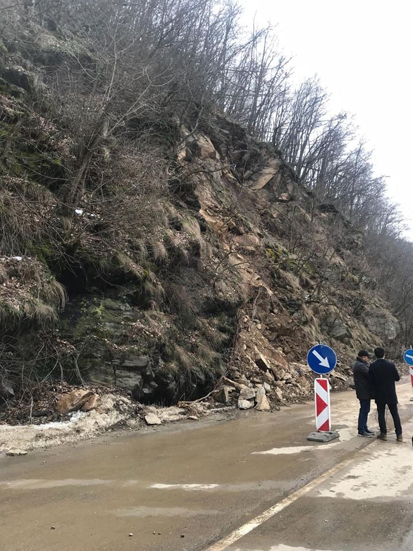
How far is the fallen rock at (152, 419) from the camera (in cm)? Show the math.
Opposite edges: (144, 419), (160, 419)
Actual span ≈ 35.4 cm
Span in the image = 160 - 144 = 16 px
Focal length ≈ 390 px
Distance from the camera = focal length * actual span / span in the image = 390 * 35.4 / 16 = 862.9 cm
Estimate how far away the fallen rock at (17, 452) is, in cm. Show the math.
Opposite edges: (5, 453), (27, 452)
Actual span ≈ 34.8 cm
Span in the image = sqrt((27 - 5)^2 + (453 - 452)^2) = 22 px
Distance from the camera = focal length * actual span / span in the image = 390 * 34.8 / 22 = 616.9 cm
